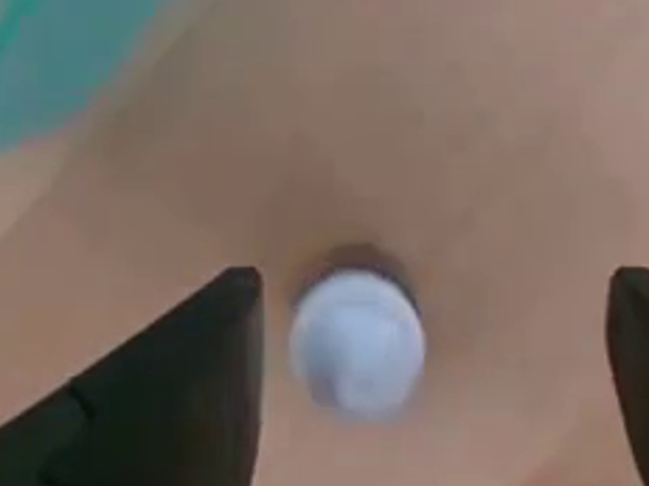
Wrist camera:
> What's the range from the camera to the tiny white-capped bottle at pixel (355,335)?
Approximately 12.4 centimeters.
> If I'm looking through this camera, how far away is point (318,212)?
That's 15.7 centimeters.
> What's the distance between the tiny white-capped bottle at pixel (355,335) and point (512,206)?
The distance is about 4.6 centimeters.
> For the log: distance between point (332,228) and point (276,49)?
Close to 3.2 centimeters.
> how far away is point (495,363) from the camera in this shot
Somewhere near 16.0 centimeters.
